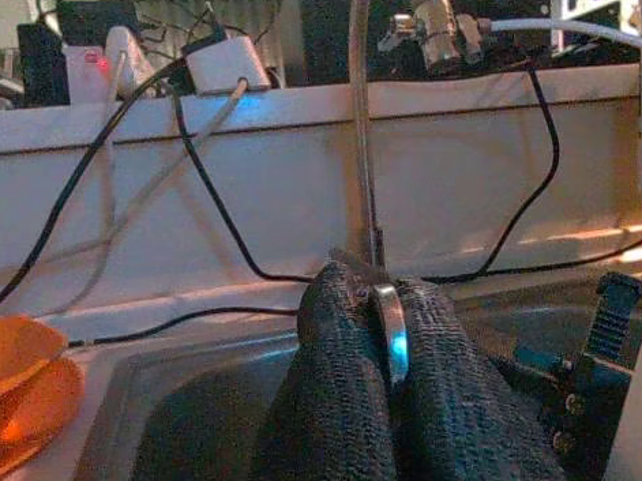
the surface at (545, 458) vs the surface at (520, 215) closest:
the surface at (545, 458)
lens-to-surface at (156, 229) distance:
572 mm
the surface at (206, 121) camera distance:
537 mm
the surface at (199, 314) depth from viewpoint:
587 mm
